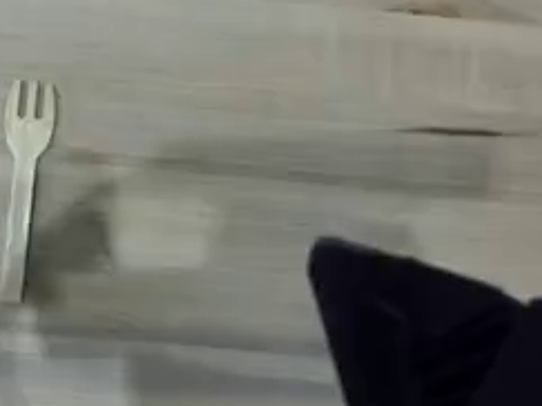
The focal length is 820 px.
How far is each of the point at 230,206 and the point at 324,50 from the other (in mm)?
93

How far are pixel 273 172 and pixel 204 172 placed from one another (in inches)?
1.38

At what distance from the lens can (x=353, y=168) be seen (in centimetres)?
42.9

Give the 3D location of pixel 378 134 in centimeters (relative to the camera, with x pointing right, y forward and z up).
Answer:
(5.3, 43.2, 3.5)

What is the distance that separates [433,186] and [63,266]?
0.192 m

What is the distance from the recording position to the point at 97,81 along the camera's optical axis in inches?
15.93

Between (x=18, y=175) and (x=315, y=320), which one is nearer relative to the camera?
(x=18, y=175)

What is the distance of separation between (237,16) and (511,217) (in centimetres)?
17.3

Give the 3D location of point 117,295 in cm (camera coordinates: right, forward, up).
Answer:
(-7.8, 40.7, -4.7)

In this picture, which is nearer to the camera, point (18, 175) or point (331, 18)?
point (18, 175)

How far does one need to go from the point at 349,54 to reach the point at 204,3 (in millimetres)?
78

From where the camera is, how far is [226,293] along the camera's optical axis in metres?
0.417

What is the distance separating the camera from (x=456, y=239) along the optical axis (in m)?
0.439

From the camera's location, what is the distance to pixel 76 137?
403mm

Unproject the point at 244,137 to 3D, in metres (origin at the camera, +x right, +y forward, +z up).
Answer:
(-0.014, 0.419, 0.033)

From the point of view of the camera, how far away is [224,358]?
0.417 metres

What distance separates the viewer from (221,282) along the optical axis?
417 mm

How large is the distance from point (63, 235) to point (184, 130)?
0.081 meters

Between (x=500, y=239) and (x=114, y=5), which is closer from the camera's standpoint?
(x=114, y=5)

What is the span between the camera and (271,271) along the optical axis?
1.382 feet

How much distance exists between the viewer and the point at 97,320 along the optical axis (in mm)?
405
